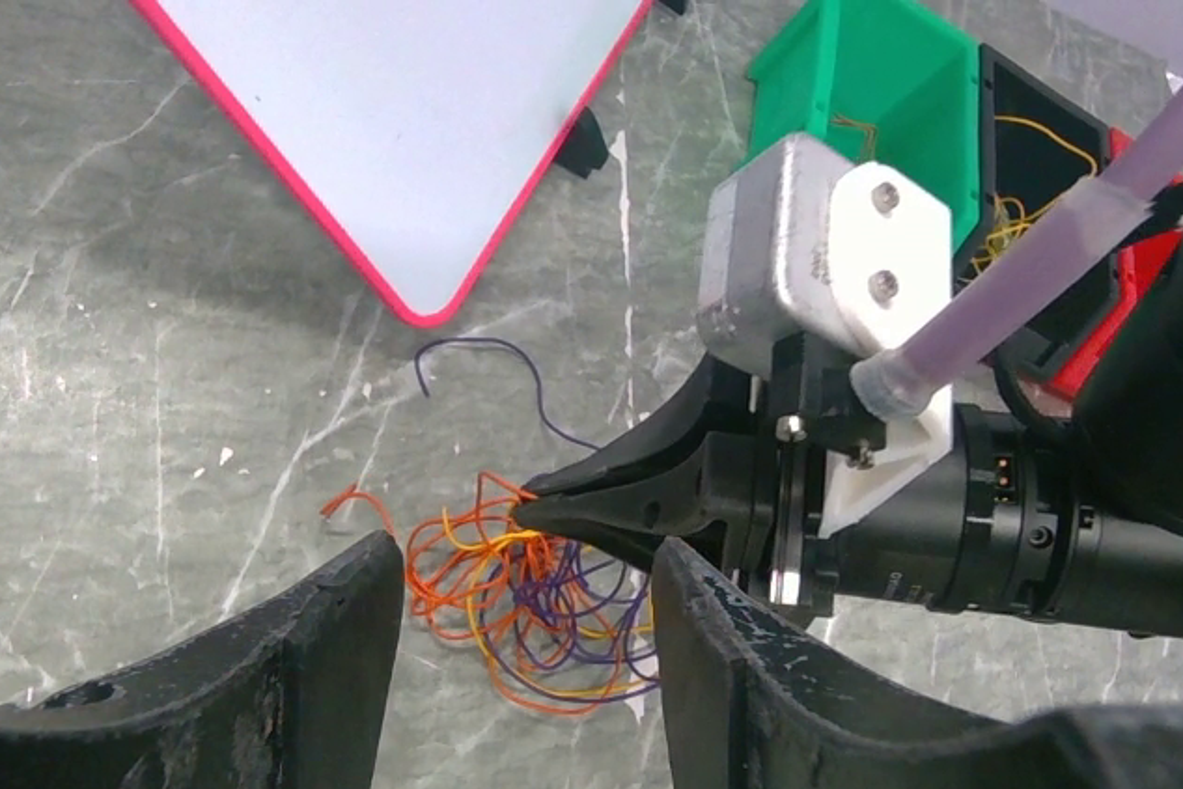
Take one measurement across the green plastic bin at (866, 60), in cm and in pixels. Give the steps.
Physical span: about 14.1 cm
Edges: (765, 48), (978, 146)
Apparent span = sqrt((978 - 765)^2 + (146 - 48)^2) = 234 px
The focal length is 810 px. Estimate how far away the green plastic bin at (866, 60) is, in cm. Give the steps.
Depth = focal length * physical span / apparent span = 810 * 14.1 / 234 = 48.8 cm
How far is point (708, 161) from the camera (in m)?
0.49
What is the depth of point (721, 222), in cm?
16.5
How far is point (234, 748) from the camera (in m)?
0.07
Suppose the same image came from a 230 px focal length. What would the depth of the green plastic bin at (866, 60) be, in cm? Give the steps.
Depth = focal length * physical span / apparent span = 230 * 14.1 / 234 = 13.9 cm
